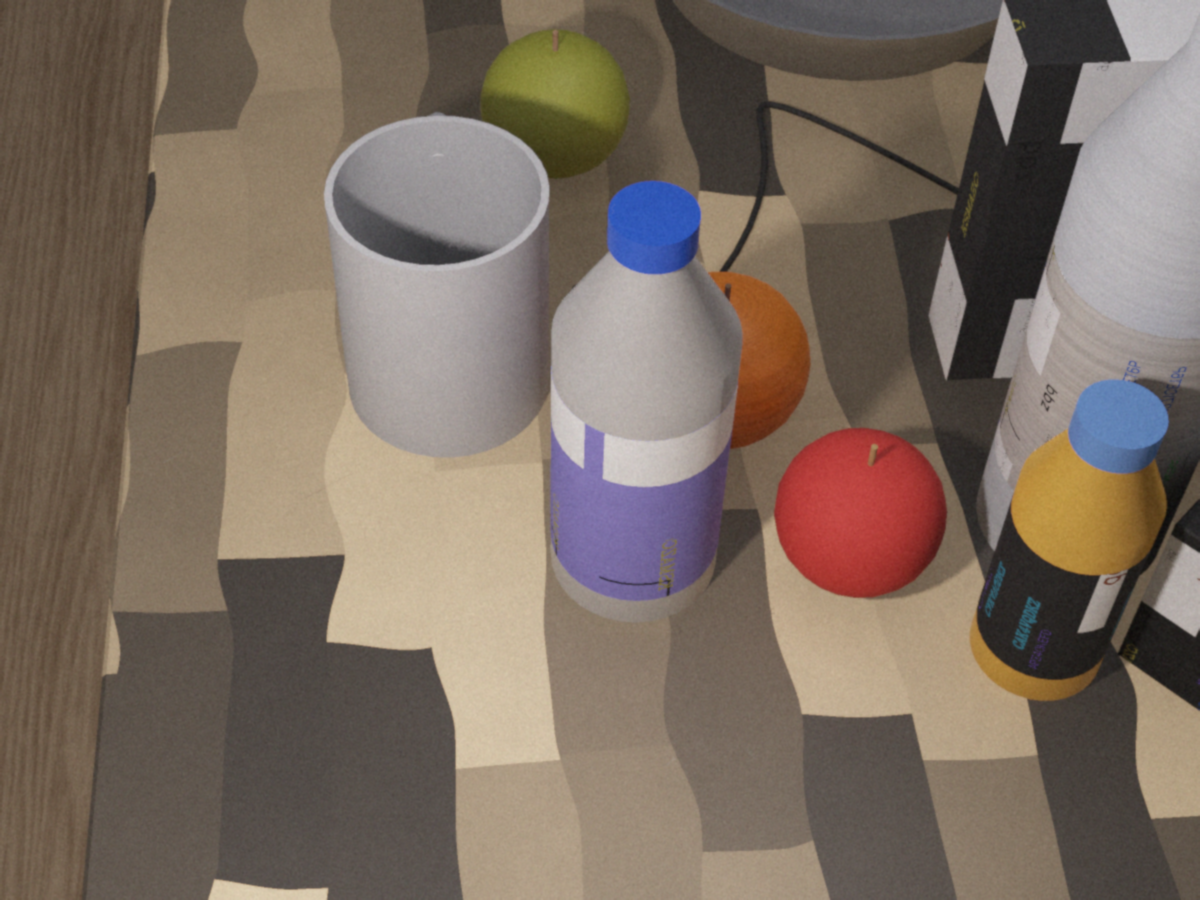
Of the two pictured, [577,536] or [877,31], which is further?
[877,31]

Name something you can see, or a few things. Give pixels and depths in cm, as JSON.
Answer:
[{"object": "bottle", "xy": [1073, 545], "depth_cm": 62.8}]

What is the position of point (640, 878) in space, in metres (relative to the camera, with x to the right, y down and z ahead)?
(0.014, 0.152, 0.653)

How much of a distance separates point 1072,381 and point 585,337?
0.578 ft

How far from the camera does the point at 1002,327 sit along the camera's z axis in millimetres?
778

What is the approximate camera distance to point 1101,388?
0.62m

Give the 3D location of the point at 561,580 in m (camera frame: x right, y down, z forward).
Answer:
(-0.015, 0.051, 0.727)

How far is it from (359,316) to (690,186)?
0.22 m

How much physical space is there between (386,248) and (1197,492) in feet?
1.16

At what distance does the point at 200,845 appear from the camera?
2.154 ft

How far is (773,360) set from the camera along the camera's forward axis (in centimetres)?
73.0

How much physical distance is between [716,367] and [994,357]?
8.43 inches

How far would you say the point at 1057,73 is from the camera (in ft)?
2.20

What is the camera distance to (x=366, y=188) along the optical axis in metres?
0.74

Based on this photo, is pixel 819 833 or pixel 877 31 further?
pixel 877 31

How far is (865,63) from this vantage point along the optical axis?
2.971 feet

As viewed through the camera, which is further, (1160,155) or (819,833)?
(819,833)

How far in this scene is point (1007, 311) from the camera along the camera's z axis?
770 millimetres
